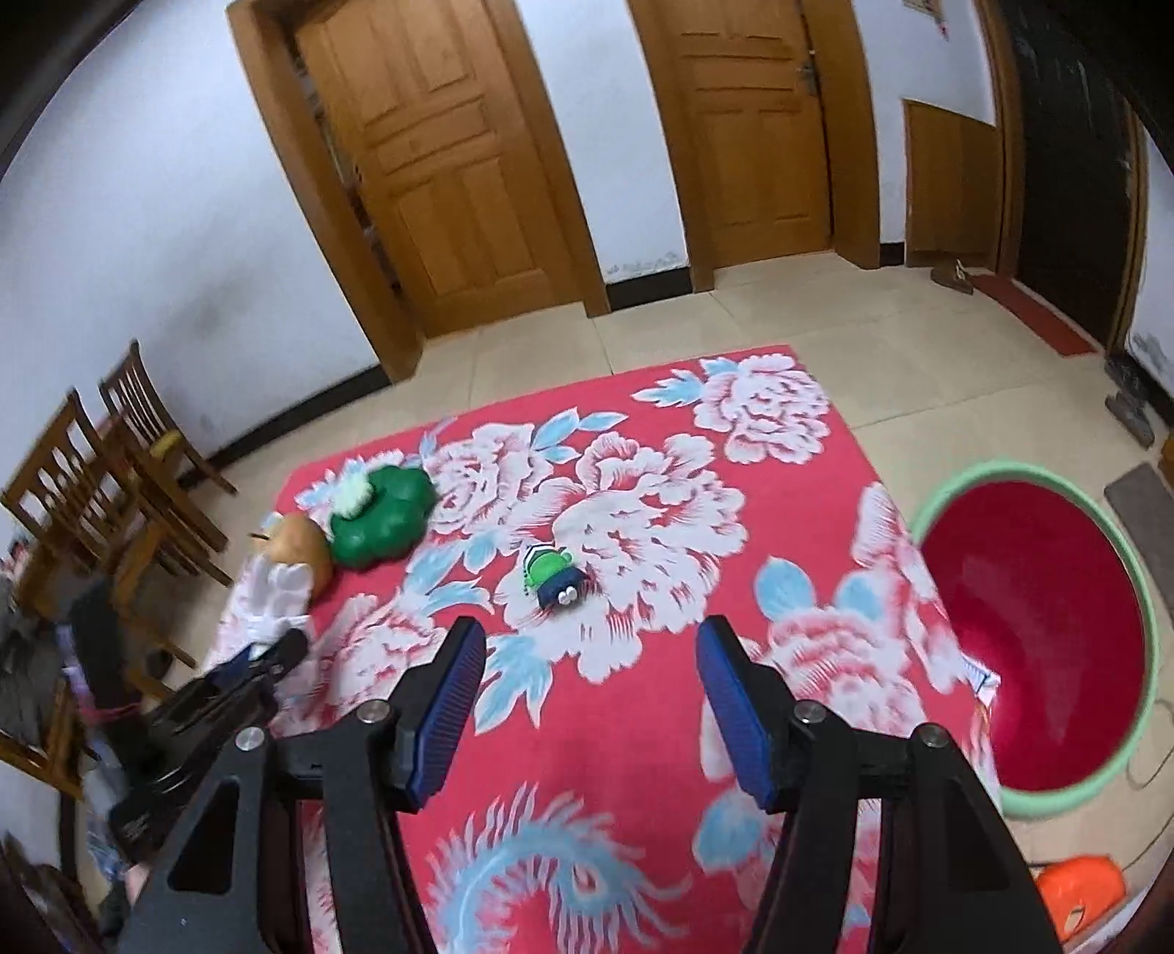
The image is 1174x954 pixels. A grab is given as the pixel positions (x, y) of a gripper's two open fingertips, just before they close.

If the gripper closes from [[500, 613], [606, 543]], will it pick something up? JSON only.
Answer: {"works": true}

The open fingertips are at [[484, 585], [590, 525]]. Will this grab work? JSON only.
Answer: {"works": false, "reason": "slips"}

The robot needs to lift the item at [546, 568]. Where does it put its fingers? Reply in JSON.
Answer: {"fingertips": [[520, 608], [597, 561]]}

